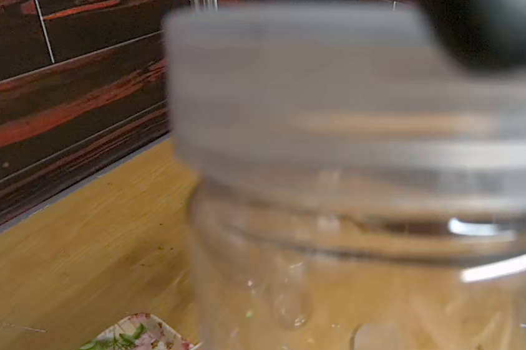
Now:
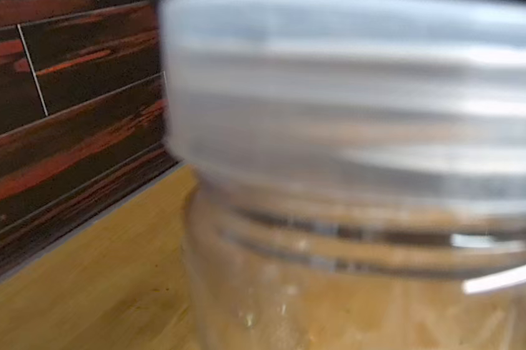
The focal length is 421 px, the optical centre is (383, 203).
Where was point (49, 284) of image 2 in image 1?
[52, 236]
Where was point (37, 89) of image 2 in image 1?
[43, 34]
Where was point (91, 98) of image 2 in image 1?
[99, 48]
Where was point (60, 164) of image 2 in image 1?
[66, 114]
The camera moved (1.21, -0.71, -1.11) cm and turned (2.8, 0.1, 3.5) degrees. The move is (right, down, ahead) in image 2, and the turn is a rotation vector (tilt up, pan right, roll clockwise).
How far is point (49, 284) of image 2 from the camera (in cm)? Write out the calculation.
In image 1: (52, 236)
Lens distortion: small
Corrected for the turn = (52, 236) rotated by (-2.8, -0.1, -3.5) degrees = (52, 277)
Parallax in y = 277 - 284 = -7 px, too small to triangulate
Depth by eye ~ 52.6 cm
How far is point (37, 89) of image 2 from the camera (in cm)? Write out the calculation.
In image 1: (43, 34)
Lens distortion: small, but non-square pixels can throw off triangulation
Depth by eye ~ 53.2 cm
